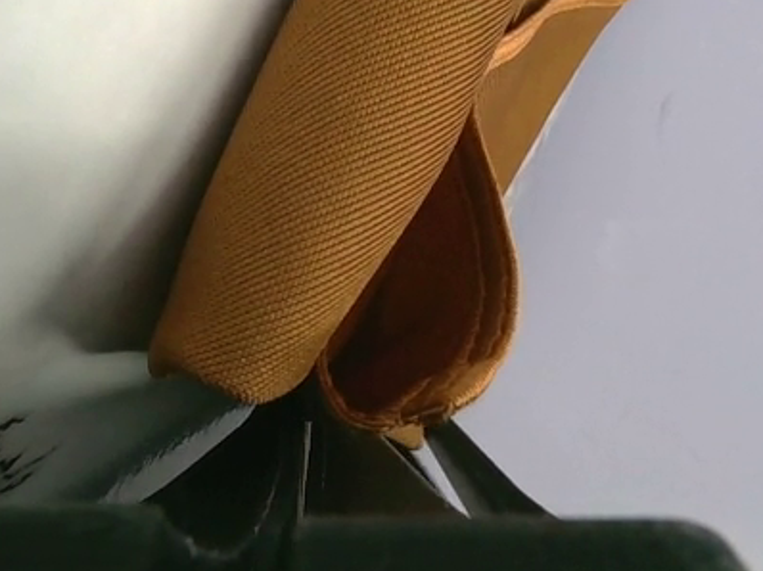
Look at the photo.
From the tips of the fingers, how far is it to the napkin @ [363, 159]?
3.2 in from the fingertips.
